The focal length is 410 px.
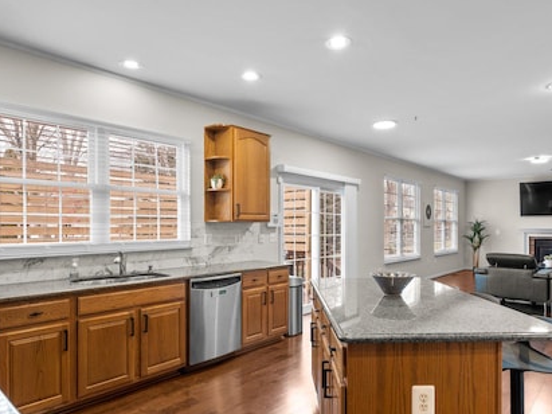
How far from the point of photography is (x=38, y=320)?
261cm

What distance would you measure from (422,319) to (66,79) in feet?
10.5

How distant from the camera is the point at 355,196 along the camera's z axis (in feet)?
20.9

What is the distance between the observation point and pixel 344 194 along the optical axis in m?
6.31

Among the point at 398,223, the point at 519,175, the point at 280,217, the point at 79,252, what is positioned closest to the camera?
the point at 79,252

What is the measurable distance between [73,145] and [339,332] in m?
2.83

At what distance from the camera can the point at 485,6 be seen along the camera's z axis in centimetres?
249

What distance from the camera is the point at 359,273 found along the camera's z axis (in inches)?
251

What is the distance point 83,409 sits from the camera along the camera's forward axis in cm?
281

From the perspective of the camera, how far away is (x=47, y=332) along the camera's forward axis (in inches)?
104

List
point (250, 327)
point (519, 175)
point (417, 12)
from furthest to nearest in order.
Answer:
1. point (519, 175)
2. point (250, 327)
3. point (417, 12)

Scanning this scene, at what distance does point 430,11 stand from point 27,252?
127 inches

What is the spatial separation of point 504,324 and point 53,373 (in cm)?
267

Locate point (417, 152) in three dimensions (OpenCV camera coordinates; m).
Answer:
(2.46, -0.93, 7.07)

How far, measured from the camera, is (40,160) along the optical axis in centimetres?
324

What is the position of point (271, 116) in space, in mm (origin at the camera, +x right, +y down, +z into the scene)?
(-40, -1061, 4891)

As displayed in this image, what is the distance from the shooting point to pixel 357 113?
4.76 meters

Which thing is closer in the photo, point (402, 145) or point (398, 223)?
point (402, 145)

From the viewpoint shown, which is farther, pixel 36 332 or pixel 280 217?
pixel 280 217

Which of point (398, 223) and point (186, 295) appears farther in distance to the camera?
point (398, 223)

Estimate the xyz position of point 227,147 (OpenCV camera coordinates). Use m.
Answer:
(-0.49, -0.61, 4.26)

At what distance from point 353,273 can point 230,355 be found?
2959mm

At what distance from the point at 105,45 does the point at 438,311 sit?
2.87 meters
